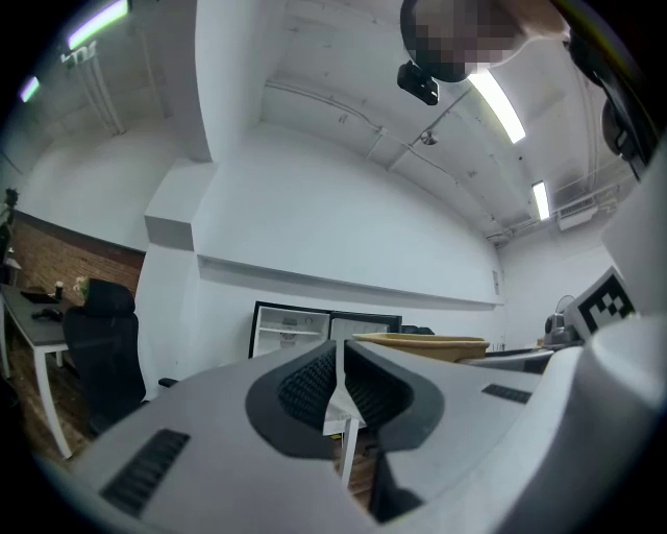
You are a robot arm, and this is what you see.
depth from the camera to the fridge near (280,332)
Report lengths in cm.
Approx. 79.7 cm
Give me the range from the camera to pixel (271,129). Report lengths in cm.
Approx. 132.6 cm
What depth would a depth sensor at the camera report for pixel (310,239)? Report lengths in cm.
Approx. 121.6 cm
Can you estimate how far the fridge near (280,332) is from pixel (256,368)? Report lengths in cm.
Approx. 83.7 cm
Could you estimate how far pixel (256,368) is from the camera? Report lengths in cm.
Approx. 6.5 cm
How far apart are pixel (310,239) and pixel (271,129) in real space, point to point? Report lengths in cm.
Approx. 136.7 cm
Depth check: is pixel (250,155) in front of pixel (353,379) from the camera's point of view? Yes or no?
No
